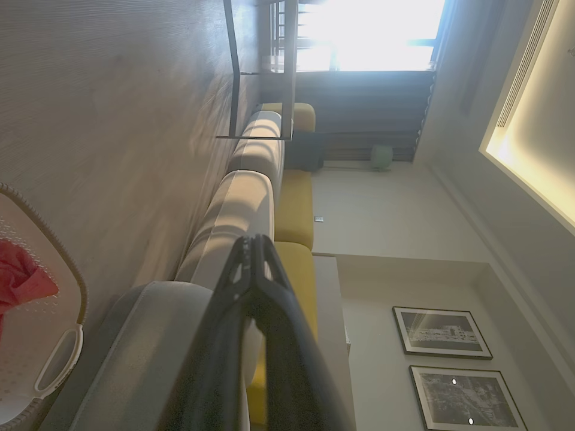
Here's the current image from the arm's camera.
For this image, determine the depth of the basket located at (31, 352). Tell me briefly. Relative to the camera, the basket located at (31, 352) sits at a depth of 0.406 metres.
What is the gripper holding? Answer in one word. Nothing
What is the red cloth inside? The red cloth is inside a white basket.
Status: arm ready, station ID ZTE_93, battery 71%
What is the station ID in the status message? ZTE_93
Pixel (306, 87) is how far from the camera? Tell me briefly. The depth of pixel (306, 87) is 3.931 metres.
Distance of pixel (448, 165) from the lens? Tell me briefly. Seen from the camera, pixel (448, 165) lies at a depth of 3.947 metres.
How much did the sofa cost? I can't tell the sofa's price from the photo.
